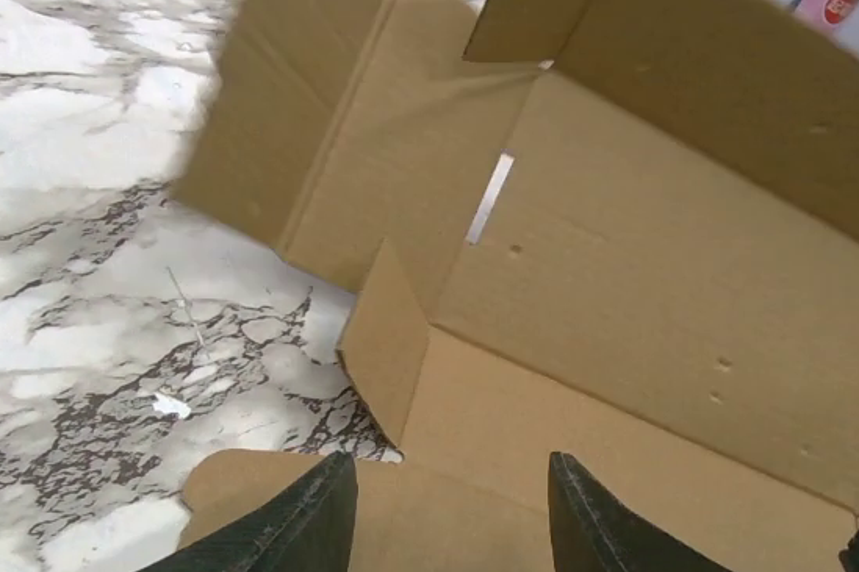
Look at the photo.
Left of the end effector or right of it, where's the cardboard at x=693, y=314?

right

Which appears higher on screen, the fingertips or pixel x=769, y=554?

the fingertips

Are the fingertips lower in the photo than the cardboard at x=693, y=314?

yes

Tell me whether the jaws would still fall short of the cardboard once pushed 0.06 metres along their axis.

yes

